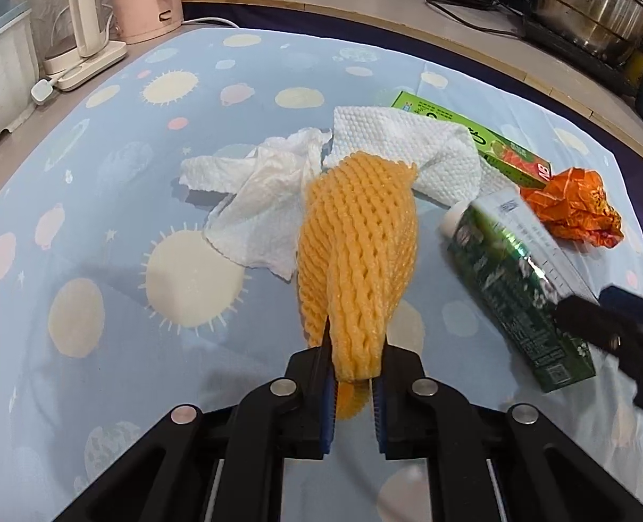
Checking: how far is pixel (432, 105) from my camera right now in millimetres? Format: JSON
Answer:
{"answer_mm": 242}
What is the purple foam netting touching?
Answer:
The foam netting is yellow-orange; it's between the gripper's jaws.
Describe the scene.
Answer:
A black two-jaw gripper reaches over a table with a light blue patterned cloth, with yellow-orange foam netting between its jaws. Crumpled white tissues, a crumpled orange wrapper, a green box and a green carton with a white cap lie nearby. Counters with household items, including a metal pot, are in the background.
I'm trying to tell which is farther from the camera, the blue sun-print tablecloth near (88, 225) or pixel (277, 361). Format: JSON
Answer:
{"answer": "blue sun-print tablecloth near (88, 225)"}
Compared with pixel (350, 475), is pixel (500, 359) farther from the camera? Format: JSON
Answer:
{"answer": true}
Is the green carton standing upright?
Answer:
No, it is lying on its side.
